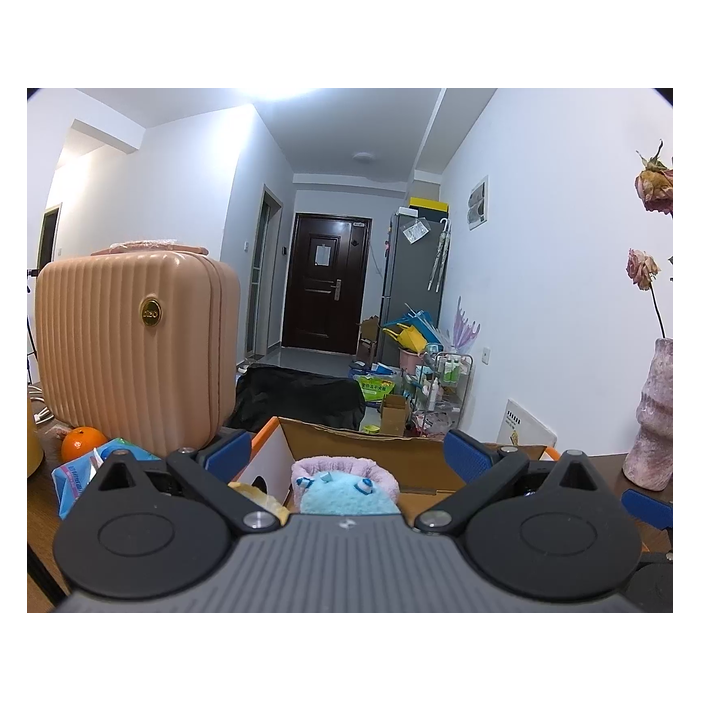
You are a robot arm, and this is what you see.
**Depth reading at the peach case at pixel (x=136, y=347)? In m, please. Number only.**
0.25

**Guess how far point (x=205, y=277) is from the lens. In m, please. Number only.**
0.27

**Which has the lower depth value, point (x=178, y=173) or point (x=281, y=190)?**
point (x=178, y=173)

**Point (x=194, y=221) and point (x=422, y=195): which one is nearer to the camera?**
point (x=194, y=221)

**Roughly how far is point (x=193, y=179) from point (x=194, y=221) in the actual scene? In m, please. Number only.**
0.43

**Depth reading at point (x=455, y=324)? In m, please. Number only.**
2.22

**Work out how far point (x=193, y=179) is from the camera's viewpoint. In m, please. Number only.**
2.14

